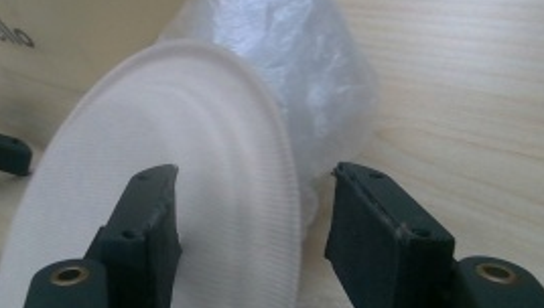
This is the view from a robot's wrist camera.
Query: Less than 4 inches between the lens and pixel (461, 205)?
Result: No
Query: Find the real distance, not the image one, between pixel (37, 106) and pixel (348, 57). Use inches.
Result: 9.2 inches
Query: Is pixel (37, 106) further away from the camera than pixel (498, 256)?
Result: Yes
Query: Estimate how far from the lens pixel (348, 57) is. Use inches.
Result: 6.2 inches
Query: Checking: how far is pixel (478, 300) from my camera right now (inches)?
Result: 2.5 inches
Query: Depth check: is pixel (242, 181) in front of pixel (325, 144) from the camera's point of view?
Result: Yes
